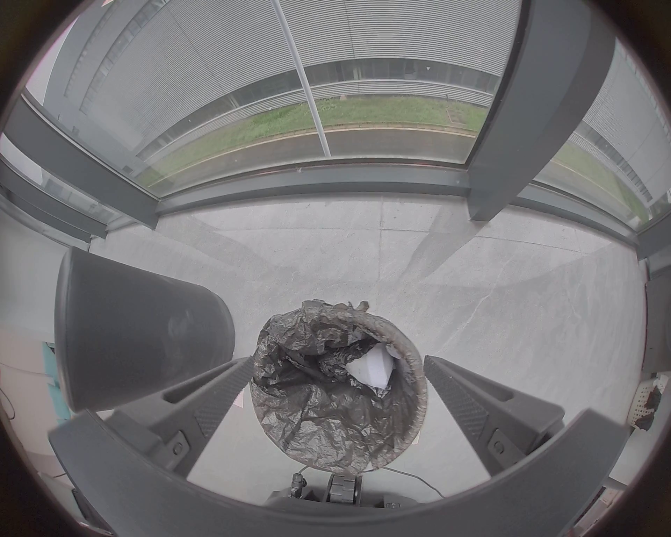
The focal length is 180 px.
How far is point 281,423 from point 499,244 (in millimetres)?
645

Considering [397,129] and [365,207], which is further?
[365,207]

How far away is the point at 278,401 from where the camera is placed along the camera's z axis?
8.37 inches

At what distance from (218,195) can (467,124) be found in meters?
0.825

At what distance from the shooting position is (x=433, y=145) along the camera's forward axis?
396 mm

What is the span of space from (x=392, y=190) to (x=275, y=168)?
1.282 feet

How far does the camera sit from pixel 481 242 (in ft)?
1.375

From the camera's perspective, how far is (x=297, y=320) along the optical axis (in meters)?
0.217

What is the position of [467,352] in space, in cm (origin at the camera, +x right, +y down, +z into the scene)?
(33.0, 20.5, 36.7)

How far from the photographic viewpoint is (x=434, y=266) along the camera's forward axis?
433 millimetres

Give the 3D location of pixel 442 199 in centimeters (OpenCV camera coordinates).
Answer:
(32.0, -20.8, 46.7)

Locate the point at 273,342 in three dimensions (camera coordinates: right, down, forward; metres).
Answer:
(-0.080, 0.095, 0.223)

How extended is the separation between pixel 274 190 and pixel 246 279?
30.0cm

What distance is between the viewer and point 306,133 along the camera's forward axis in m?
0.423

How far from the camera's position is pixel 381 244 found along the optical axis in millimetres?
474

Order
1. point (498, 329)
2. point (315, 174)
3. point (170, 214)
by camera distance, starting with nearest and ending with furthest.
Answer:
point (498, 329) → point (315, 174) → point (170, 214)

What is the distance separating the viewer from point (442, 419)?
13.63 inches

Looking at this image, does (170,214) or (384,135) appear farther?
(170,214)

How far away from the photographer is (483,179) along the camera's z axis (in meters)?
0.349

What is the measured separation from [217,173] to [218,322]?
1.817ft

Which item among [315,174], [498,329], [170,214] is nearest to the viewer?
[498,329]

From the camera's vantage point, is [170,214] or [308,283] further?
[170,214]

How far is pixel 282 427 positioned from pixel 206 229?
0.716 m
